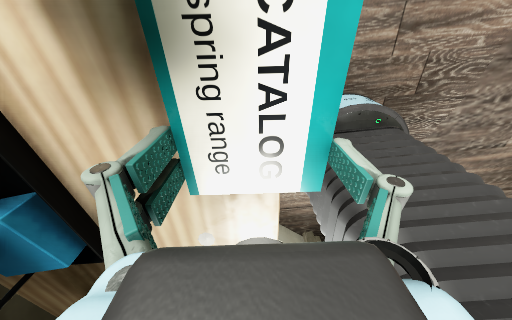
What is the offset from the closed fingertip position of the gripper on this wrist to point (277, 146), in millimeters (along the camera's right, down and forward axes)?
(17, -6, -2)

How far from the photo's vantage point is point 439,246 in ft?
1.04

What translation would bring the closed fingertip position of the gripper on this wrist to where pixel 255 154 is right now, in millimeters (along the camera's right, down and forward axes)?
(1, 0, 1)

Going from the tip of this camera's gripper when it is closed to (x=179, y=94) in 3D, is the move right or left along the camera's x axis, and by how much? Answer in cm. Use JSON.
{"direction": "left", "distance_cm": 4.5}

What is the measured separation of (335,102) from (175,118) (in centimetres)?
10.3

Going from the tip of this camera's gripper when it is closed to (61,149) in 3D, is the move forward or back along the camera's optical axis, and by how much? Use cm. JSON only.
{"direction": "forward", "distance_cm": 2.3}

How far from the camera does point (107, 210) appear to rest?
62 millimetres

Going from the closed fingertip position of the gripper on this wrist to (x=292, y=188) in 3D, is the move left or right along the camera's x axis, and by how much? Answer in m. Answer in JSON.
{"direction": "right", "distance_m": 0.032}

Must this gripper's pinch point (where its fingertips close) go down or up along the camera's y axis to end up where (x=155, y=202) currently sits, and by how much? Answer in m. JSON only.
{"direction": "down", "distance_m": 0.028}

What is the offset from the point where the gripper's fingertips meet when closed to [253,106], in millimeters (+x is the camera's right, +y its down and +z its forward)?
(0, -30, -18)

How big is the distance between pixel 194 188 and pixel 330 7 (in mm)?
144

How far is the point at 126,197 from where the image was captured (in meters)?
0.07

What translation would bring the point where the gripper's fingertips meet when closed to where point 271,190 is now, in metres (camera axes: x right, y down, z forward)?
(0.014, 0.029, 0.020)

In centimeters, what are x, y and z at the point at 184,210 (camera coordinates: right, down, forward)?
(-7.8, 5.5, 20.0)

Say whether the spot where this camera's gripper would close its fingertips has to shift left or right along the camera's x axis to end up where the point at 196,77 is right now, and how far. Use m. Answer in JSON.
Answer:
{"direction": "left", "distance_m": 0.033}

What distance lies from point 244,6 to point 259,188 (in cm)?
11.7

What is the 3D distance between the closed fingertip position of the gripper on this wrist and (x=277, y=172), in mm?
25

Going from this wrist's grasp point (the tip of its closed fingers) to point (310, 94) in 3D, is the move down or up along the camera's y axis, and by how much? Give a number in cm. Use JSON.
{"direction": "up", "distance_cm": 3.6}

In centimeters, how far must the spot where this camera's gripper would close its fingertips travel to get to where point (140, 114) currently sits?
9.4

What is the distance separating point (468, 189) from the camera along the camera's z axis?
0.41 meters
